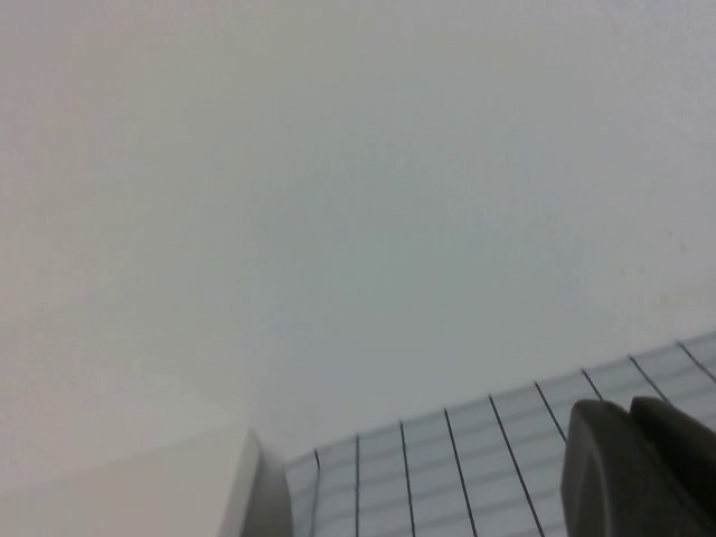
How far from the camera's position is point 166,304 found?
2.383 feet

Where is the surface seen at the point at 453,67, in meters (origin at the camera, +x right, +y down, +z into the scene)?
(0.088, -0.197, 0.647)

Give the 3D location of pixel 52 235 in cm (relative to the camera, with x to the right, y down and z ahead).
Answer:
(-31.5, -4.1, 69.9)

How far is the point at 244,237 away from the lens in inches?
27.58

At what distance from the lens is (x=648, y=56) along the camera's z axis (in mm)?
645

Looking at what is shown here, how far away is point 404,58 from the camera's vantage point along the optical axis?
0.643 metres

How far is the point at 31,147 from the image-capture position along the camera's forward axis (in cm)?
67.2

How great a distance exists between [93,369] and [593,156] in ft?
1.881

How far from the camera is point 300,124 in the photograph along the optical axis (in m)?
0.664

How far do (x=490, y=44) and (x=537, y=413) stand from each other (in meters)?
0.378

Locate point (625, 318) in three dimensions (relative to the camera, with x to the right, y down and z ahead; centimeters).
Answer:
(29.0, 4.7, 74.8)

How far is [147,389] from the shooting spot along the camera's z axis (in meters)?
0.765

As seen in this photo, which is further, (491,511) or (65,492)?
(65,492)

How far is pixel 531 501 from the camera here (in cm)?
59.9

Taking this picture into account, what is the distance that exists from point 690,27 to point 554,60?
12.8 centimetres

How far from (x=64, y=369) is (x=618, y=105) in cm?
63.8

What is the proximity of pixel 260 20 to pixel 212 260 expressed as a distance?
241 mm

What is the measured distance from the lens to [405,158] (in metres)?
0.679

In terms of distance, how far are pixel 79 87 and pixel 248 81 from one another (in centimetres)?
16.0
